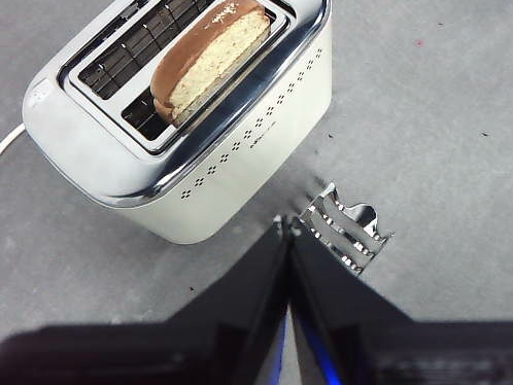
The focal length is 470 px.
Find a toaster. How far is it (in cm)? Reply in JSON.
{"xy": [180, 179], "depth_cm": 33.7}
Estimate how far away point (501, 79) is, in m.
0.527
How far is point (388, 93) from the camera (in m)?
0.536
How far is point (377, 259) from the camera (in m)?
0.467
